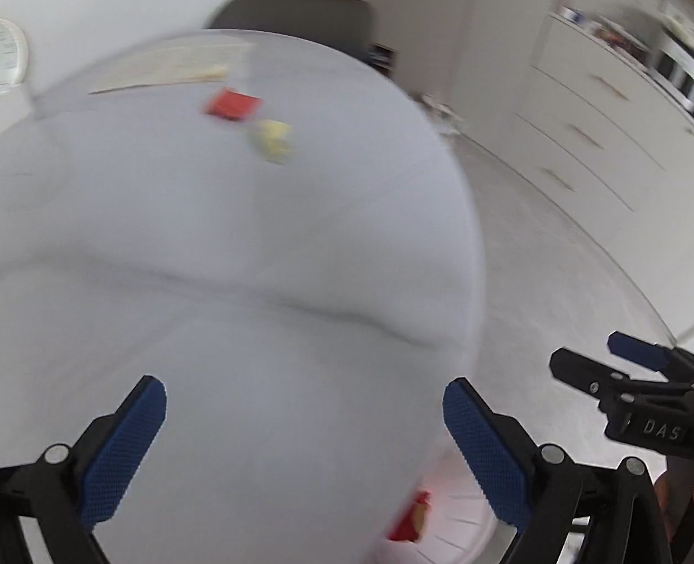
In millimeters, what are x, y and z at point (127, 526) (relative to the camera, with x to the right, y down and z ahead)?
(-155, 181, 166)

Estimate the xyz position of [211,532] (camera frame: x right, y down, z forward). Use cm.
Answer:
(-8.9, 17.6, 18.0)

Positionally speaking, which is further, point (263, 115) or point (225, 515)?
point (263, 115)

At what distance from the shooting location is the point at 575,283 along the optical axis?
1385 mm

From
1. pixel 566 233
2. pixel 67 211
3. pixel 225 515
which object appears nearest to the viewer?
pixel 225 515

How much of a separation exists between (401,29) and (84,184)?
1978mm

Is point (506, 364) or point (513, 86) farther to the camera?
point (513, 86)

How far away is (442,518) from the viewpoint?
49.6 centimetres

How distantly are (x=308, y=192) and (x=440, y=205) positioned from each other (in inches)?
5.86

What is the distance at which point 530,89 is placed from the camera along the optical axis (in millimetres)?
1351

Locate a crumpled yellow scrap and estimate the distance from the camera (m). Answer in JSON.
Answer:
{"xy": [274, 139], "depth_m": 0.379}

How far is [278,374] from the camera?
0.252 m

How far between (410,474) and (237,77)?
0.624m

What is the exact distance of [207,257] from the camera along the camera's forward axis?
11.82 inches

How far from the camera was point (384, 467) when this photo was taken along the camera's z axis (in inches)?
8.86

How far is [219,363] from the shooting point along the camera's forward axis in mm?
249

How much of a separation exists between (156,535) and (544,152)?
198.4 centimetres

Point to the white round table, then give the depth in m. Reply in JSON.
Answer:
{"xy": [176, 262], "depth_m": 0.293}

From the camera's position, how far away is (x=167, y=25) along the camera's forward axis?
649 millimetres

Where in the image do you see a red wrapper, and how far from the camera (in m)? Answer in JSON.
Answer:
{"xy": [232, 105], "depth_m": 0.416}
